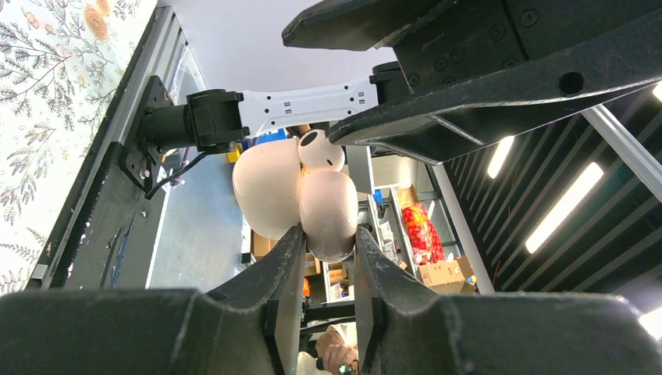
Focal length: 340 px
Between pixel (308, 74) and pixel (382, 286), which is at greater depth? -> pixel (308, 74)
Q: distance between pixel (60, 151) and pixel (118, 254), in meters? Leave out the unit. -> 0.129
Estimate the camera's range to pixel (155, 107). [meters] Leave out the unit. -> 0.517
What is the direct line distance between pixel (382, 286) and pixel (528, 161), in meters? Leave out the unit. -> 3.537
